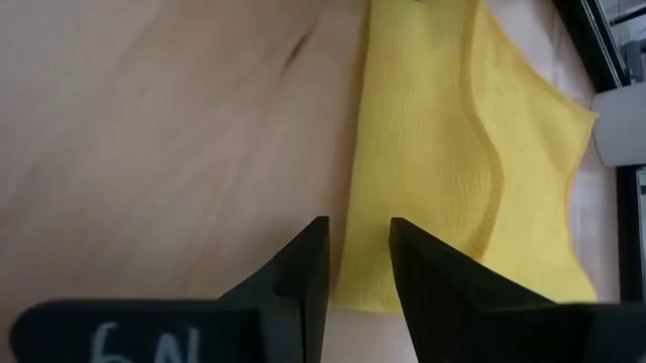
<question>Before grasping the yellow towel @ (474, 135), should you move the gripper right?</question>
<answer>Yes</answer>
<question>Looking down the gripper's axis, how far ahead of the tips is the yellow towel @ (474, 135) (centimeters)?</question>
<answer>7.8</answer>
